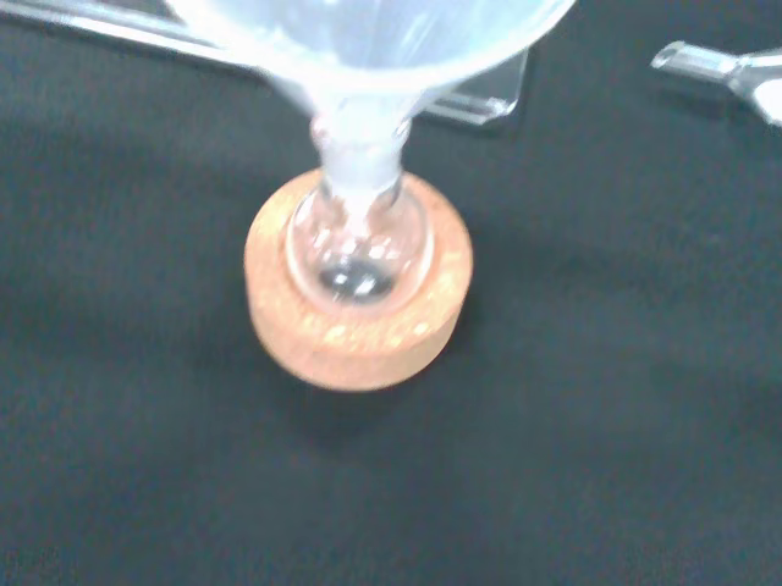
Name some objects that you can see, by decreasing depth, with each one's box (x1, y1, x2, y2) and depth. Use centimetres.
- clear plastic tray: [0, 0, 528, 127]; 34.2 cm
- round-bottom glass flask: [286, 118, 434, 315]; 24.0 cm

